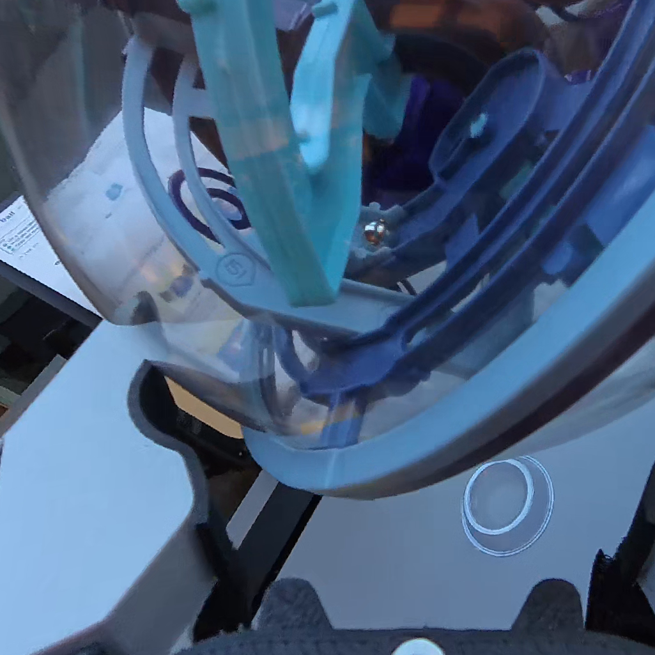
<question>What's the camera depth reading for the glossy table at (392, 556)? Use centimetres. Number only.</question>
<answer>61.5</answer>
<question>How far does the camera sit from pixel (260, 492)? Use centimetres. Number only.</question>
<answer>87.8</answer>
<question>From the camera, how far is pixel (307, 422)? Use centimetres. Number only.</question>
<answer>8.8</answer>
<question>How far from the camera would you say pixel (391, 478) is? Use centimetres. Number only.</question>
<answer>7.5</answer>
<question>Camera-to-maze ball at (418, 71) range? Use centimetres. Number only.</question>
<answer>7.4</answer>
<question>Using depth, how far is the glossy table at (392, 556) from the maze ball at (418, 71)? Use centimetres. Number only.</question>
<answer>62.7</answer>
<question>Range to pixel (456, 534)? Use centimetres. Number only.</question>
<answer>56.5</answer>
